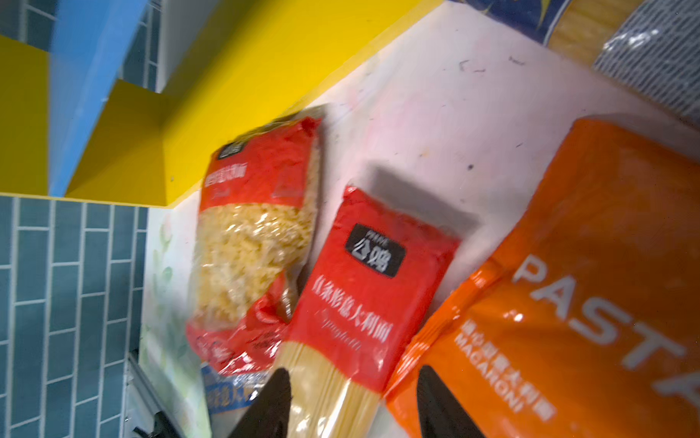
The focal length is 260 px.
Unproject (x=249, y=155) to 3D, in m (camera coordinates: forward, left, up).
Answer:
(0.232, 0.089, 0.052)

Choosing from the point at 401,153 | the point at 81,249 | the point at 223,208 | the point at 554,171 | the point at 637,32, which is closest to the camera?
the point at 637,32

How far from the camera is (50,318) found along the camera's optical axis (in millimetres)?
485

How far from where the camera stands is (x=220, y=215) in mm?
243

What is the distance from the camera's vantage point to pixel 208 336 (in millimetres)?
222

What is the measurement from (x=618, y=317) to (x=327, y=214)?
190mm

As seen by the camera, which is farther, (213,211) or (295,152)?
(213,211)

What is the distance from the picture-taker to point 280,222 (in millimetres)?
211

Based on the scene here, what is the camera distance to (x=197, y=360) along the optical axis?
0.383 meters

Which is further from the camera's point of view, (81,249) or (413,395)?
(81,249)

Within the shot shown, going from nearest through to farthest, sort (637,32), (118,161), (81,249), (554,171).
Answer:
(637,32) < (554,171) < (118,161) < (81,249)

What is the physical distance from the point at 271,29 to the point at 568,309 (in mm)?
337

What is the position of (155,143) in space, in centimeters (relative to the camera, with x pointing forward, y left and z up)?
(46.0, 34.0, 12.2)

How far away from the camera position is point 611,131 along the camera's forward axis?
0.396ft

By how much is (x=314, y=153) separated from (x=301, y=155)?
0.013 metres

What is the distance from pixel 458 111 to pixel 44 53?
56.3 cm

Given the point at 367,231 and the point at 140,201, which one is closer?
the point at 367,231

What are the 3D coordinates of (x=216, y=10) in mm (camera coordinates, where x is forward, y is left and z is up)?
(374, 185, 269)

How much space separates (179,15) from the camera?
0.480 m

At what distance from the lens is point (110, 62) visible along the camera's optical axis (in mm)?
182

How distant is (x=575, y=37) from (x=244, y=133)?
0.285 metres

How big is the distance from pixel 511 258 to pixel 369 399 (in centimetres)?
11.0

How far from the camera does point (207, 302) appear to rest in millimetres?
234
